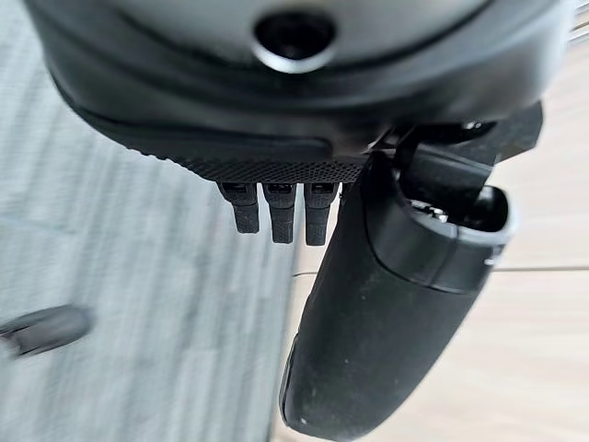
Tell me how far into the scene pixel (x=28, y=358) sits, measured from the camera.
A. 170 cm
B. 44 cm
C. 334 cm
D. 87 cm
Answer:
B.
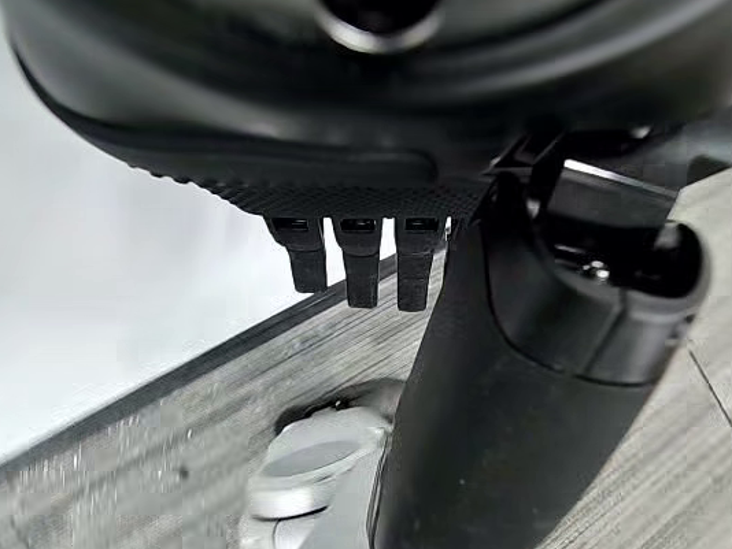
Tell me how far into the scene pixel (x=396, y=30) sits, measured from the camera.
A. 9 cm
B. 4 cm
Answer:
B.
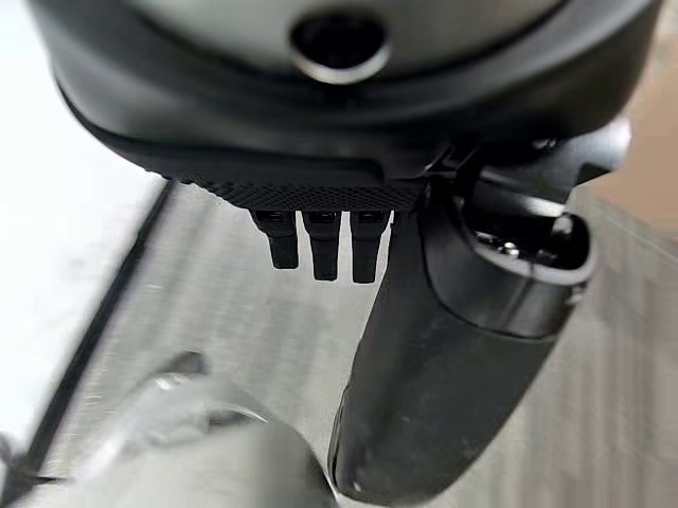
Tell me how far into the scene pixel (x=608, y=401) sits, measured from the camera.
A. 37 cm
B. 228 cm
C. 124 cm
D. 67 cm
Answer:
D.
